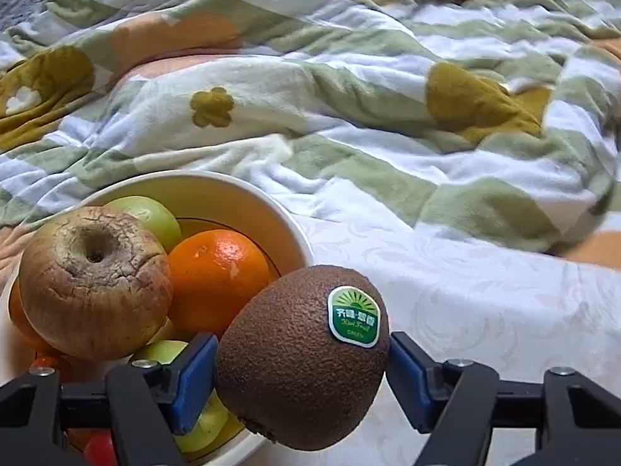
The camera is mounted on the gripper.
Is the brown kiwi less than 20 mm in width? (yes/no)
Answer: no
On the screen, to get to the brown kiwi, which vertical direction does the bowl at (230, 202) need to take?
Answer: down
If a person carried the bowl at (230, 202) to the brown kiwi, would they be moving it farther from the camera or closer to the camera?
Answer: closer
